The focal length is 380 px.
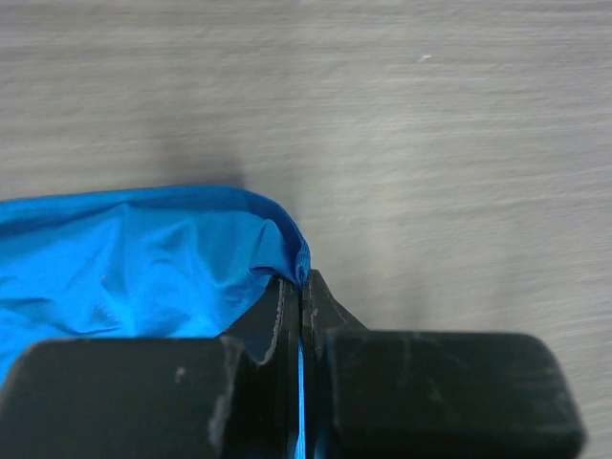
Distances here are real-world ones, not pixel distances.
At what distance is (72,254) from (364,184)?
0.543ft

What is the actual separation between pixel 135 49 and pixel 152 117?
0.031m

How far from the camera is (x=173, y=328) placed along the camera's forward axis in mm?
218

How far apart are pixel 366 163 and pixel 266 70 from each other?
0.075 metres

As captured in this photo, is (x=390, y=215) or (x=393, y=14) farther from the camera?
(x=390, y=215)

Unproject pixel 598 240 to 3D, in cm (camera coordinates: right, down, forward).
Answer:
(21.2, 0.6, 27.0)

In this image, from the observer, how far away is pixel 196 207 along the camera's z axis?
0.670ft

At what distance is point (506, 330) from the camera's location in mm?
284

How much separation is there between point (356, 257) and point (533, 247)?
13.0 centimetres

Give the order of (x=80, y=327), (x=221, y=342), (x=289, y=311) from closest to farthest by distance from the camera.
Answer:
(x=221, y=342) < (x=289, y=311) < (x=80, y=327)

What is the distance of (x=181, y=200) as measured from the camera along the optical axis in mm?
202

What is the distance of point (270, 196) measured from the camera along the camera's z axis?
21.3cm

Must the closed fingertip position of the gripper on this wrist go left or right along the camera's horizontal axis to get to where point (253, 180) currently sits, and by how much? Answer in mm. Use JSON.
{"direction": "left", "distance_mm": 26}

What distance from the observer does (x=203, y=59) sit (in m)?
0.183

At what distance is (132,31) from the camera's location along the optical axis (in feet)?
0.568

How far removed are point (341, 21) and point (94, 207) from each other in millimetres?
160

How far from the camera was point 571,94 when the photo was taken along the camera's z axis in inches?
8.88

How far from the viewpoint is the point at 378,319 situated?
258mm

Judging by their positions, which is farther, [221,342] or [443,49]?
[443,49]

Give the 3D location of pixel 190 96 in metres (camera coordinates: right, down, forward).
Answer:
(-0.058, -0.068, 0.188)

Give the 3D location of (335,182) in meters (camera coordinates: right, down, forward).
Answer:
(0.016, -0.029, 0.217)

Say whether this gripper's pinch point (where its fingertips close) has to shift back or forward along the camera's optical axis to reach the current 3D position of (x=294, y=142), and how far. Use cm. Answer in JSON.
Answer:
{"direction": "forward", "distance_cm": 5.6}

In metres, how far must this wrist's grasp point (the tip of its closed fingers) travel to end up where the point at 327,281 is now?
0.093

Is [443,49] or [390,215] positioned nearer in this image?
[443,49]

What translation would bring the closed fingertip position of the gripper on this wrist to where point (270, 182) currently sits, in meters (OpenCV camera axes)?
(-0.017, -0.046, 0.061)

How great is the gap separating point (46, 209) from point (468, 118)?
237 mm

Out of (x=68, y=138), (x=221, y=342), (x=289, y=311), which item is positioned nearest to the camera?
(x=221, y=342)
